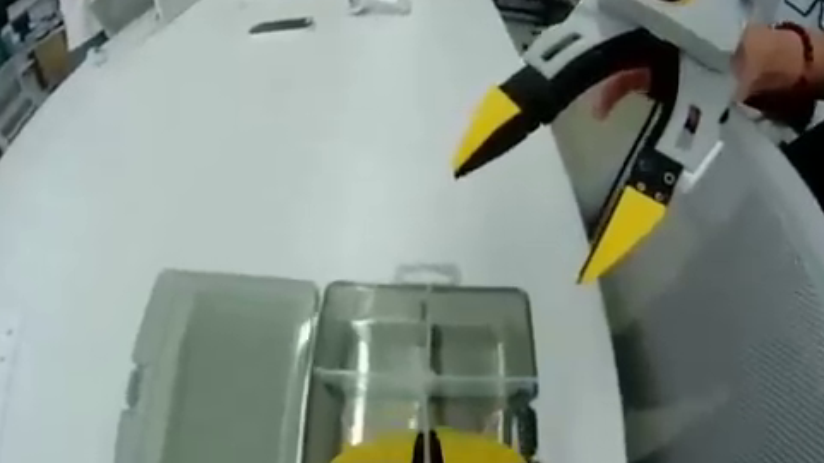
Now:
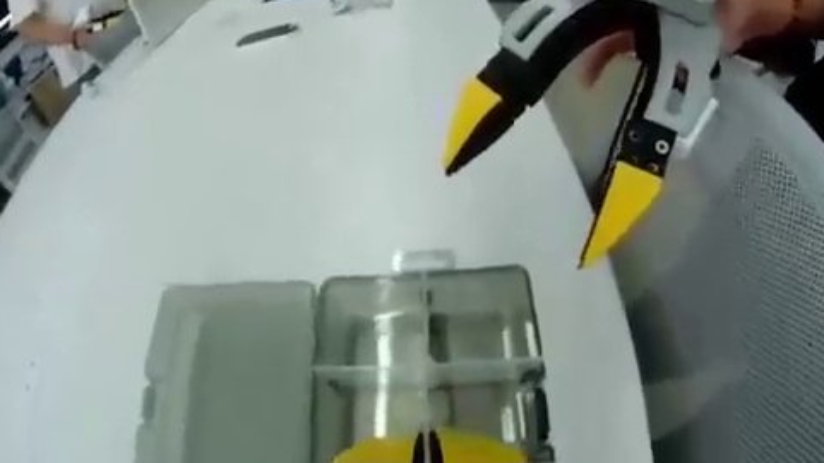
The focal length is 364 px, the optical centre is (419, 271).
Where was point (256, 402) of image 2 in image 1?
[248, 398]
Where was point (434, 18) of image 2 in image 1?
[449, 31]
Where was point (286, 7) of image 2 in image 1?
[303, 1]
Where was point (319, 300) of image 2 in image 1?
[322, 302]
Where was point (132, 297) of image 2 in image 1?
[121, 276]
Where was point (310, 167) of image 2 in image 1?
[316, 166]
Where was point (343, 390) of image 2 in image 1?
[337, 393]
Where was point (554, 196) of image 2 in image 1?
[553, 222]
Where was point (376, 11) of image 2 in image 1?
[393, 16]
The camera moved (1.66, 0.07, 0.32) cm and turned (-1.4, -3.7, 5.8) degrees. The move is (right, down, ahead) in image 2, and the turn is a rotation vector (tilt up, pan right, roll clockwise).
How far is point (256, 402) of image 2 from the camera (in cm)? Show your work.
Same point in image 1: (248, 398)
Lens distortion: too large to triangulate
Depth ≈ 18.4 cm
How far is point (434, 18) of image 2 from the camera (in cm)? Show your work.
Same point in image 1: (449, 31)
Lens distortion: too large to triangulate
Depth ≈ 47.7 cm
